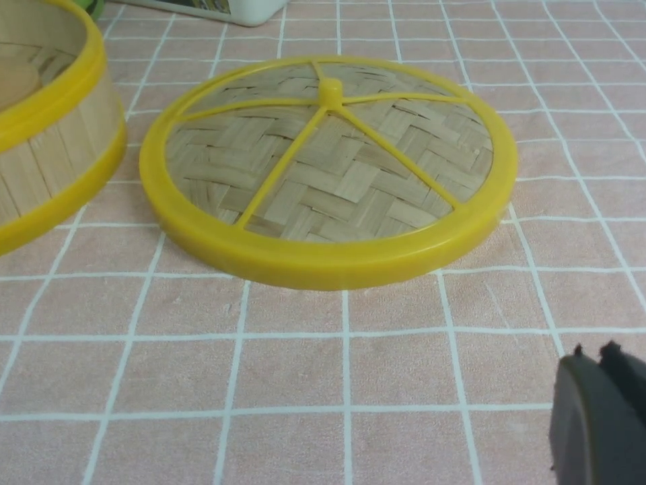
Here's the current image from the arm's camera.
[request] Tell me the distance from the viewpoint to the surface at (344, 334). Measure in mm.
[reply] It's roughly 276 mm from the lens.
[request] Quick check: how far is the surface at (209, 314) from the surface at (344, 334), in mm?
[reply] 64 mm
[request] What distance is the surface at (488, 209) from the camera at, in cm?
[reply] That's 31.5 cm.
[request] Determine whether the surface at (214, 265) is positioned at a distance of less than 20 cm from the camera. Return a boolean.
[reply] false
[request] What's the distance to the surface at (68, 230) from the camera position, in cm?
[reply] 33.4 cm or so.
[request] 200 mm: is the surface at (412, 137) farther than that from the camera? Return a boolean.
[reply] true
